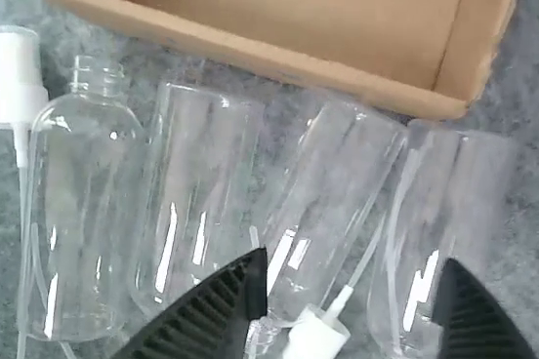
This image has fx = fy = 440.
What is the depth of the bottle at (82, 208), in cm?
21.0
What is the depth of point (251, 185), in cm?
20.2
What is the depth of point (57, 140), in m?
0.202
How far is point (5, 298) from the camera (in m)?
0.215
